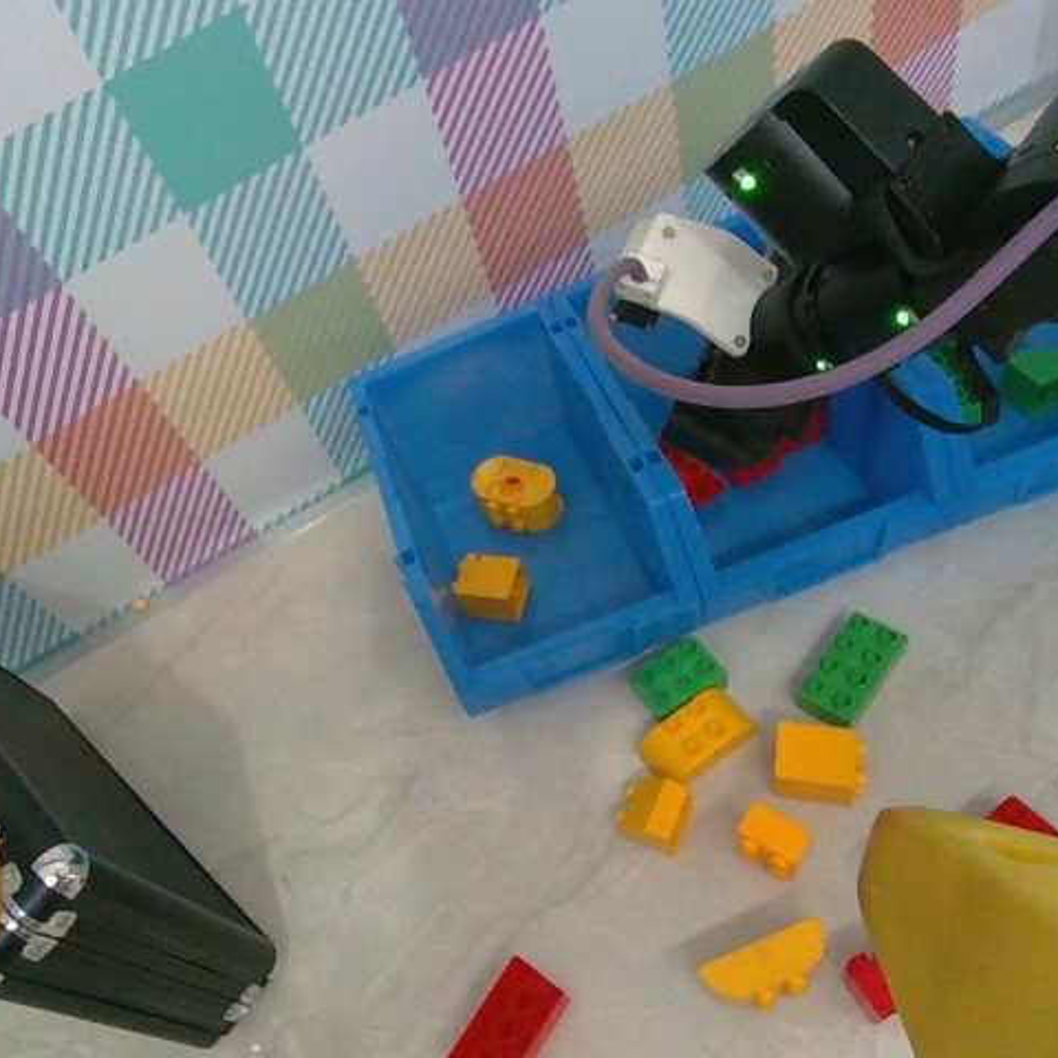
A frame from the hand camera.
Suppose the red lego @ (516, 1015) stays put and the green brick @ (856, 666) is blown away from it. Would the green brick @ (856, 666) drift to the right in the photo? yes
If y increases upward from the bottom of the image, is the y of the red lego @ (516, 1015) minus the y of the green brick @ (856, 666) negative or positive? negative
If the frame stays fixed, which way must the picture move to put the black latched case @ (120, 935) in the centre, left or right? right
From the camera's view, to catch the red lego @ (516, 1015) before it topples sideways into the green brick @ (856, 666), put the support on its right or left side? right
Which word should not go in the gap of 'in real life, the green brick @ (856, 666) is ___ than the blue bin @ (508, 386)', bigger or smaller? bigger
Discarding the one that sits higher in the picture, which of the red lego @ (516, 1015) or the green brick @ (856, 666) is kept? the red lego
